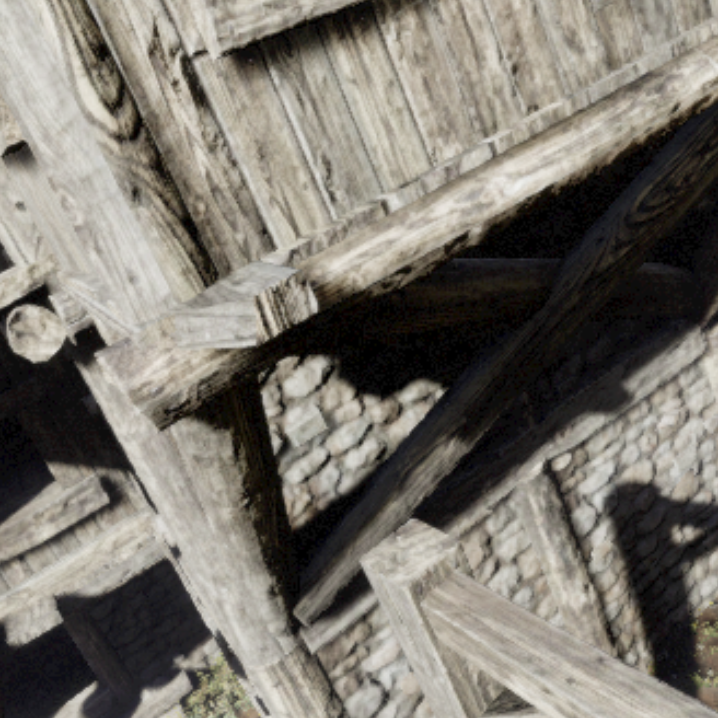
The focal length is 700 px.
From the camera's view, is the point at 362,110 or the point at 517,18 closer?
the point at 362,110

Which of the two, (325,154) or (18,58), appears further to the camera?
(325,154)

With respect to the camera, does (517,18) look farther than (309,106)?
Yes

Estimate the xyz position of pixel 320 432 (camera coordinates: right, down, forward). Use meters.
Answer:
(-0.29, 0.52, 5.00)

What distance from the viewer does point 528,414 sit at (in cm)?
581

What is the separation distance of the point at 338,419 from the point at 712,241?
135 inches

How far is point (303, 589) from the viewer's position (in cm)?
467

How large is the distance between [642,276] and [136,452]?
3849 mm

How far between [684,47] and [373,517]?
3.09 metres

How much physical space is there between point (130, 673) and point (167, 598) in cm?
116

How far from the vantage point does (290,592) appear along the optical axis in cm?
442

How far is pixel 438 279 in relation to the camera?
139 inches

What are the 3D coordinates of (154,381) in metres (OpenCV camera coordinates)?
(-0.64, 0.07, 2.15)

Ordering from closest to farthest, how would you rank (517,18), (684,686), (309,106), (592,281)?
(309,106) → (517,18) → (592,281) → (684,686)

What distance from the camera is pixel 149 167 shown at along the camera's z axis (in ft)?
7.05

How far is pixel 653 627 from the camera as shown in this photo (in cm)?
703

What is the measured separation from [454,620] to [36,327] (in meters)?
2.78

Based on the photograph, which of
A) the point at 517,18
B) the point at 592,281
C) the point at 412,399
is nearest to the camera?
the point at 517,18

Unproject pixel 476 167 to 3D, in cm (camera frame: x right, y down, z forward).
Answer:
(44, -74, 274)

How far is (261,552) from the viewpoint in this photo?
369 centimetres

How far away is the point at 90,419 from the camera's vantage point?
6702 mm

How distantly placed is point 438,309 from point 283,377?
65.1 inches

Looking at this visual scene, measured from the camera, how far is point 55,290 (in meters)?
4.01
